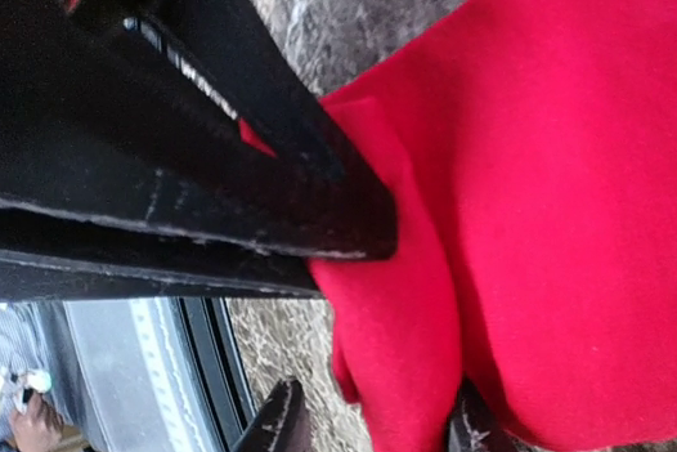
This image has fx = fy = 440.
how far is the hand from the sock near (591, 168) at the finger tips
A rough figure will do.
6 cm in a straight line.
